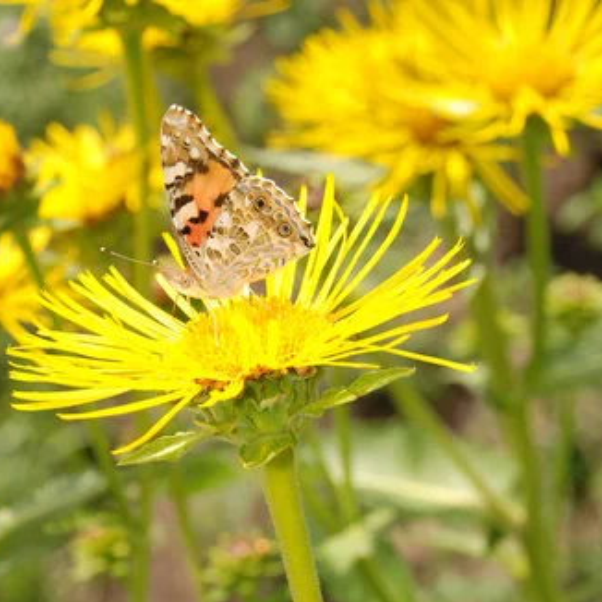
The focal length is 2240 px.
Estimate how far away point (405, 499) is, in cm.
59.8
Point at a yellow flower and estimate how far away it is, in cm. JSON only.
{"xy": [237, 329], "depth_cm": 34.4}
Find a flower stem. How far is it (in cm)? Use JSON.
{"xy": [144, 283], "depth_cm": 45.5}
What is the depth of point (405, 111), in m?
0.502
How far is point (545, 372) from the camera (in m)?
0.532
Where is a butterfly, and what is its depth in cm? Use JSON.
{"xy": [224, 213], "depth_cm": 37.7}
